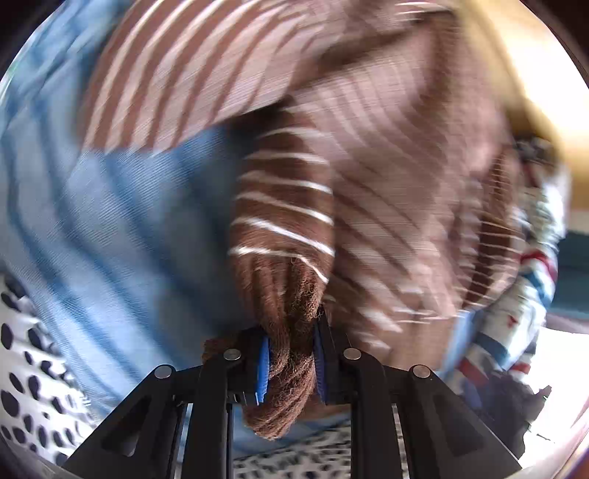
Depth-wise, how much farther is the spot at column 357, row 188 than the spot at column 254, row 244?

29 mm

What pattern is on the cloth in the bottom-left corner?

Black spots on white

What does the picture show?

A black gripper is holding part of a brown striped knit garment lying over blue fabric, with other patterned cloth around it.

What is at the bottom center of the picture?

It is a black two-fingered gripper pinching brown fabric.

